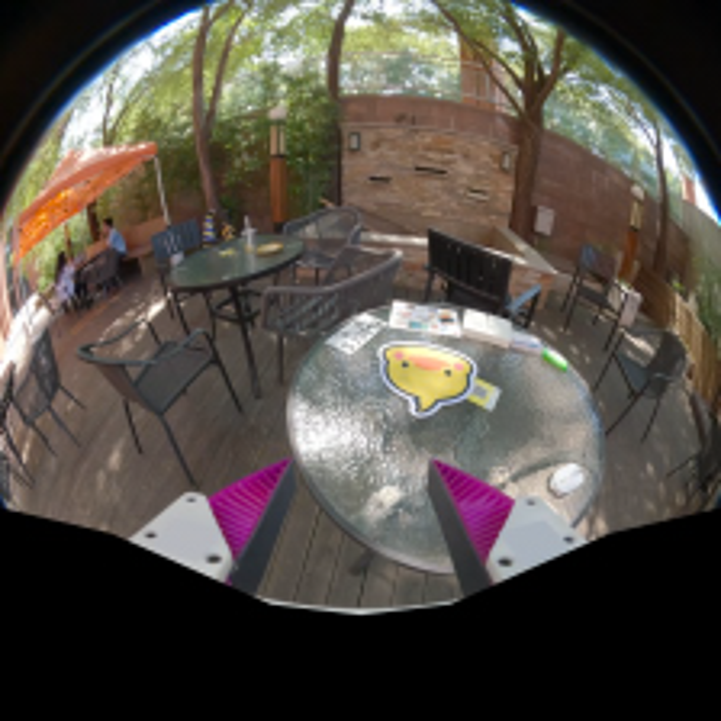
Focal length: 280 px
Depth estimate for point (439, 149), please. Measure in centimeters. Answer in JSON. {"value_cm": 308.7}
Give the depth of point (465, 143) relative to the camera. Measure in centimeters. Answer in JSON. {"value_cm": 292.4}
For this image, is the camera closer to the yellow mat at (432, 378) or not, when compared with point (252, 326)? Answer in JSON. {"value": true}
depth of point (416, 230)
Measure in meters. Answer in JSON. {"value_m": 3.471}
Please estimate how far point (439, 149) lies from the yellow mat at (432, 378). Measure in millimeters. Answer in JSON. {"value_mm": 4044}
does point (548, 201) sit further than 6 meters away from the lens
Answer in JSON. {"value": false}
